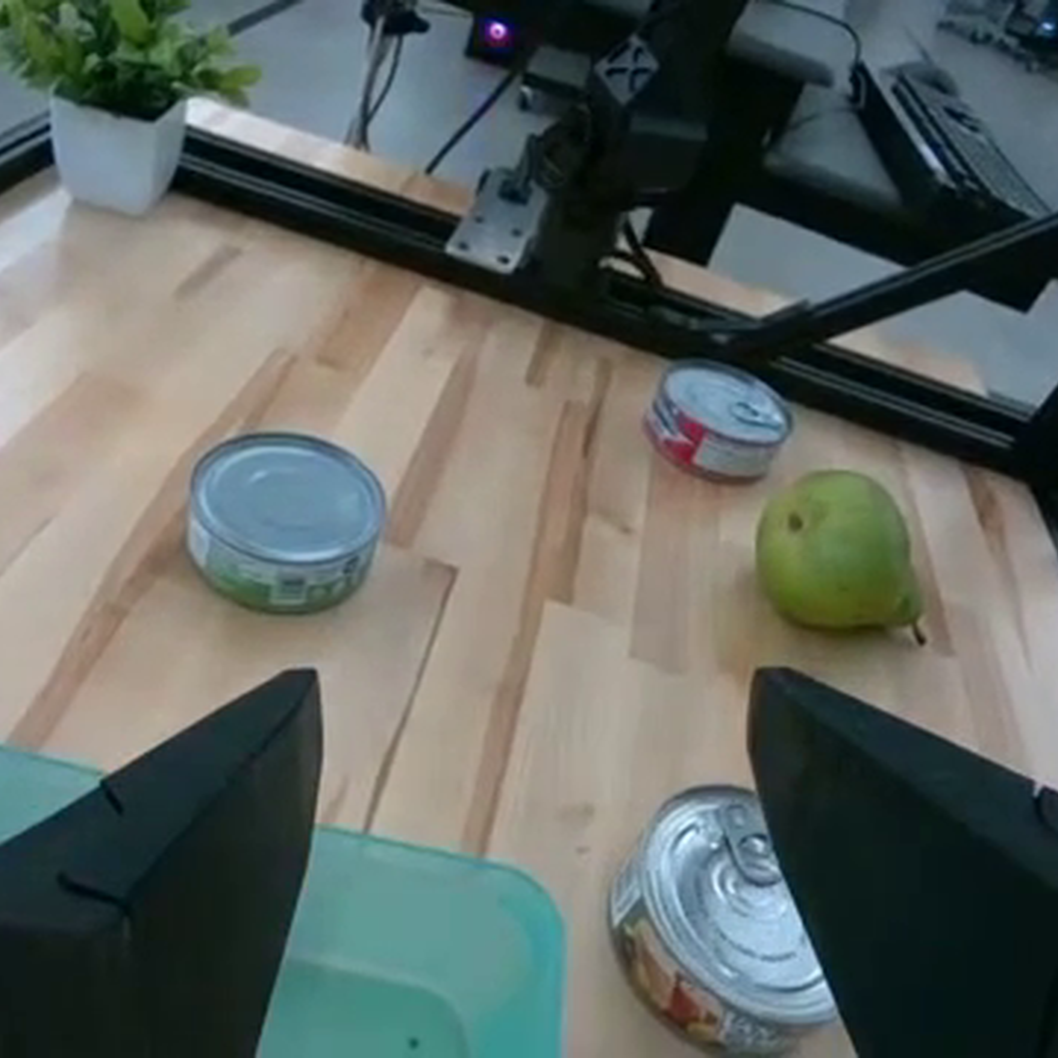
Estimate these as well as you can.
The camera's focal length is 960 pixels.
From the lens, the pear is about 46 centimetres away.
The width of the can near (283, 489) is 8 centimetres.
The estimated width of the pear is 7 centimetres.
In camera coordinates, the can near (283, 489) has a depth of 42 centimetres.
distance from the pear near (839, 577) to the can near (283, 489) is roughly 27 centimetres
